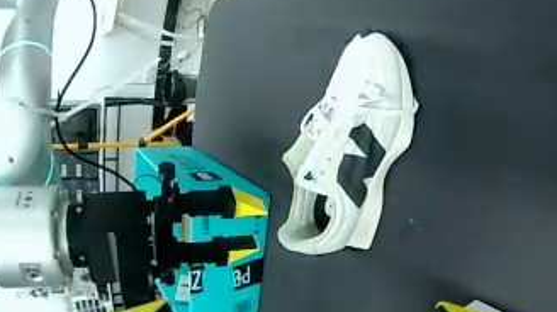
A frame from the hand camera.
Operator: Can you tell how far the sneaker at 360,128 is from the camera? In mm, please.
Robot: 416
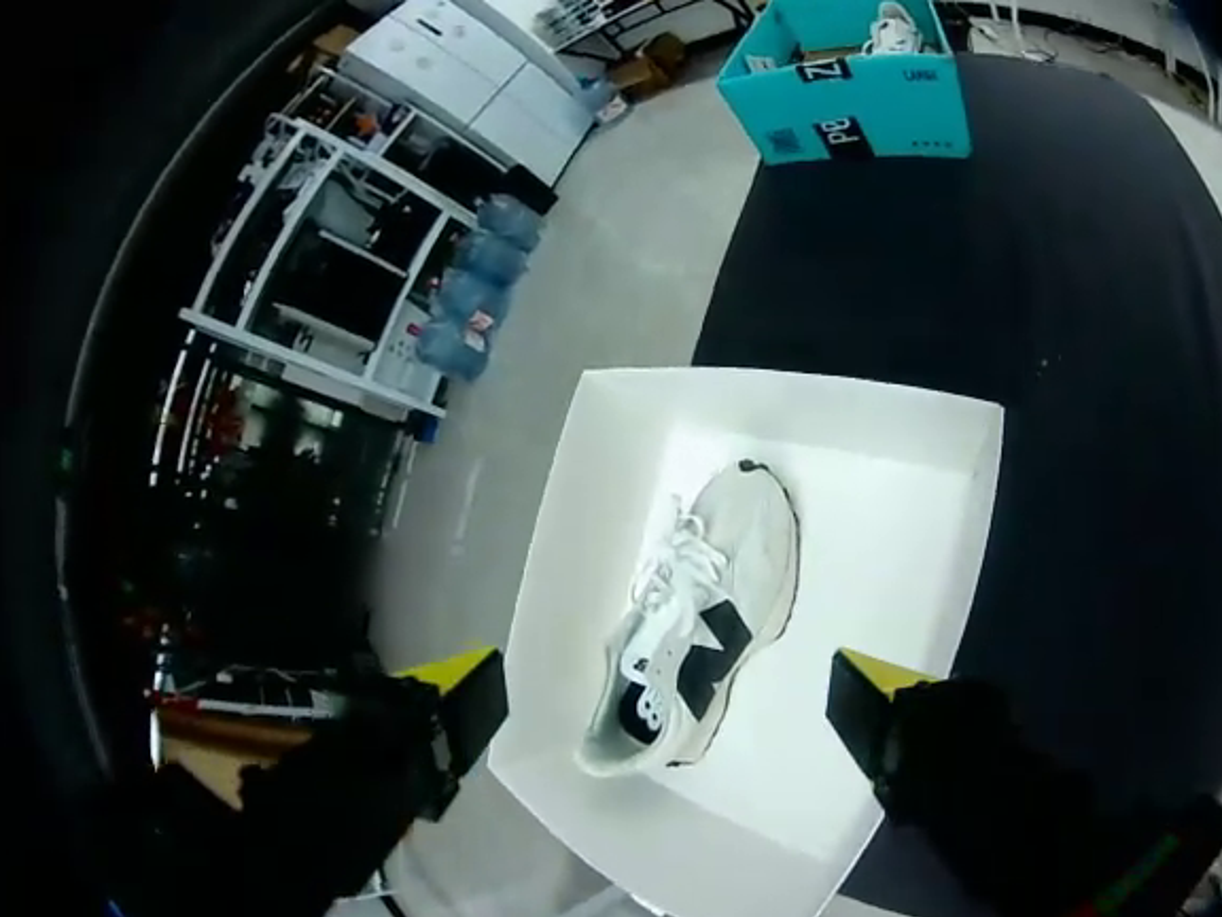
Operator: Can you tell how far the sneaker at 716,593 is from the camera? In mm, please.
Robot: 333
